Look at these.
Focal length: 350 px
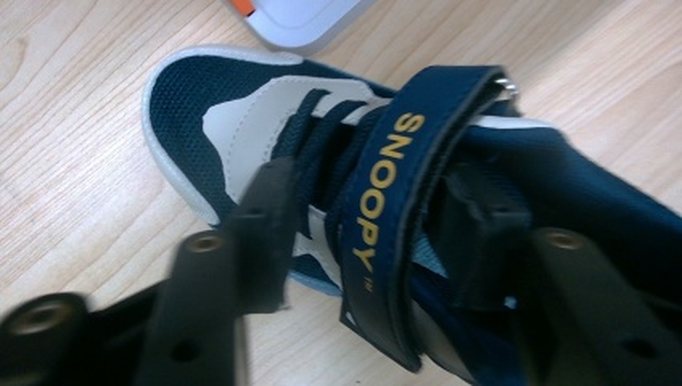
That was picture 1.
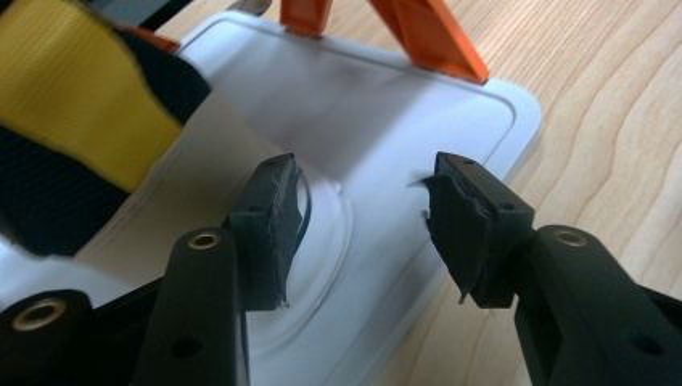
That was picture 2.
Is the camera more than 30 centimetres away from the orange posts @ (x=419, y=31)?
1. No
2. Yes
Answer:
1
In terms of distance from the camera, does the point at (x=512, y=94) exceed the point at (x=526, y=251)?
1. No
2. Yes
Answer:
2
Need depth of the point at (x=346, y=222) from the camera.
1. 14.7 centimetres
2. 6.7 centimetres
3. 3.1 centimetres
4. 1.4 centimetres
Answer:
1
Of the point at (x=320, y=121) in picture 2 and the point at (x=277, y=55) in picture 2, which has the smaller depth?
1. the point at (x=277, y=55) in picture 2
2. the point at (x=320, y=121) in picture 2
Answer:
2
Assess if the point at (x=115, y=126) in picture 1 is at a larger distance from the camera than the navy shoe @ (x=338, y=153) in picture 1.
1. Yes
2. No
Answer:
1
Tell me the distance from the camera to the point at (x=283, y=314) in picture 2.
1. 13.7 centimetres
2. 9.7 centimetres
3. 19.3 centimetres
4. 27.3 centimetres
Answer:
1
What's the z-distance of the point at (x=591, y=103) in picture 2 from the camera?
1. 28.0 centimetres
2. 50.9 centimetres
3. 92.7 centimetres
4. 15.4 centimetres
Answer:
4
